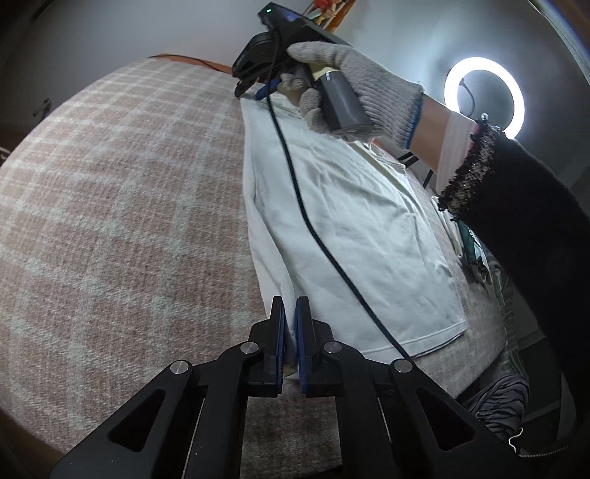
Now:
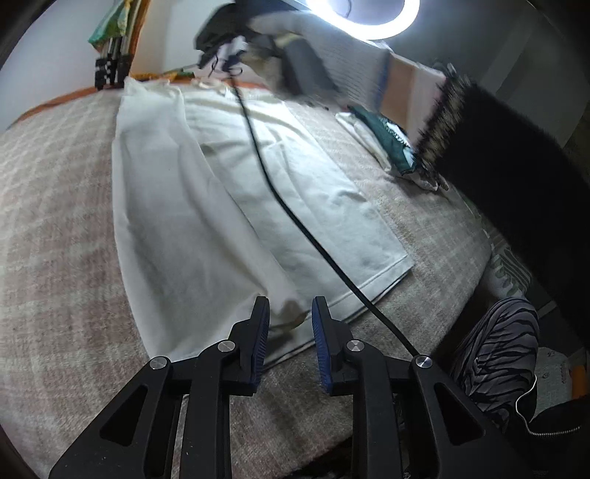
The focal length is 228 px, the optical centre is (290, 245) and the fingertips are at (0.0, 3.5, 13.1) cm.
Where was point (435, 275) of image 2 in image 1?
[475, 340]
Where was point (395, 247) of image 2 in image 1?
[460, 313]
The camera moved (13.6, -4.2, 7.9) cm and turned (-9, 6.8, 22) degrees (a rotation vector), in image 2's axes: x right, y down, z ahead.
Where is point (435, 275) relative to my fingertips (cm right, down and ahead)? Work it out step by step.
In image 1: (475, 340)
Lens distortion: too large to triangulate
Estimated depth ≈ 25.6 cm
Right of the camera ≈ 19.2 cm
Down from the camera ≈ 4.0 cm
From the fingertips = (right, down, depth) - fingertips = (19.2, 4.0, 25.6) - (0.0, 3.5, 13.1) = (19.2, 0.5, 12.5) cm
Between the fingers? no
